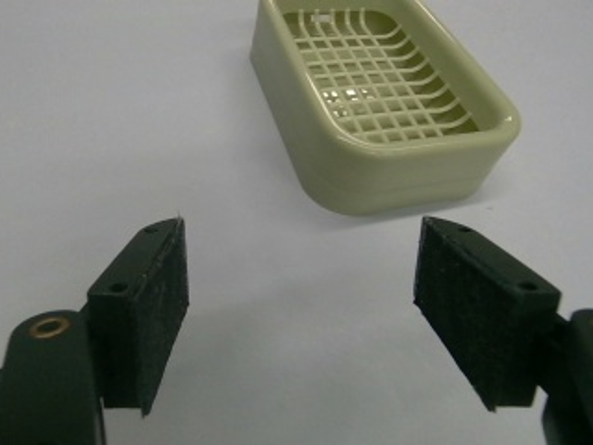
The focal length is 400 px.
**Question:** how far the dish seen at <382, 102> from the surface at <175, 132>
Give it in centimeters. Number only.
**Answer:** 9.3

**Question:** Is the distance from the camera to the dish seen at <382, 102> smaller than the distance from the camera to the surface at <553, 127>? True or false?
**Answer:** True.

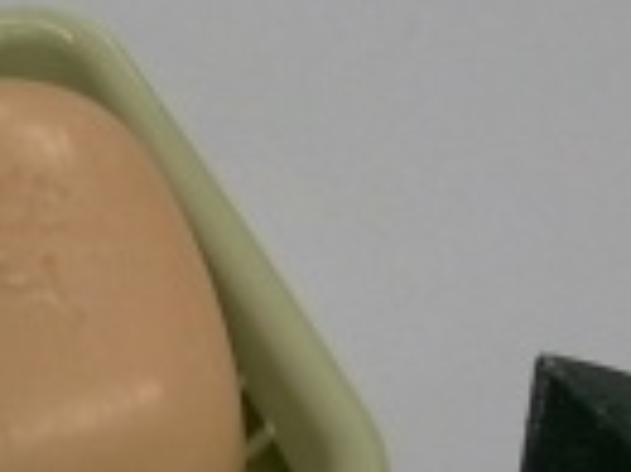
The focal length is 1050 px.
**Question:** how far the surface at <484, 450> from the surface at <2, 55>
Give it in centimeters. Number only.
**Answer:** 11.5

